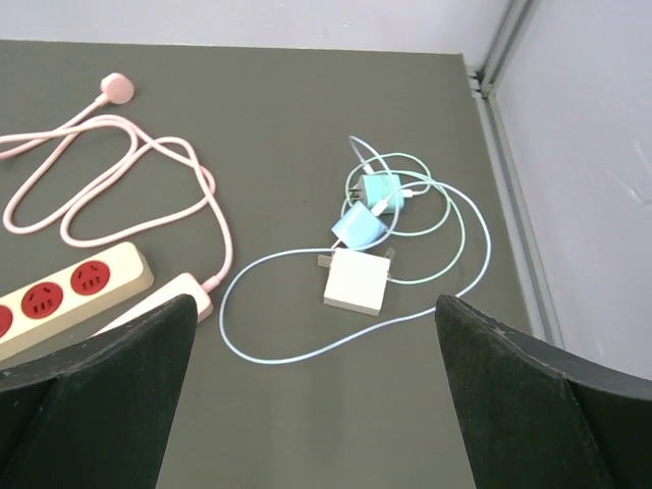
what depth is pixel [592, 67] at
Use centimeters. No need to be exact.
Looks like 40 centimeters.
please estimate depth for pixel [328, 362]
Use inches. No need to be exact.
I'd say 15 inches.
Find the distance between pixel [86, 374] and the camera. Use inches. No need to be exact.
3 inches from the camera.
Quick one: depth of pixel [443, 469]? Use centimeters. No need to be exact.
34 centimeters from the camera.
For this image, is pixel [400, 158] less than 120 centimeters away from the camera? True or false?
True.
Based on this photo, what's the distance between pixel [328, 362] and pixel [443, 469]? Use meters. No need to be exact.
They're about 0.13 meters apart.
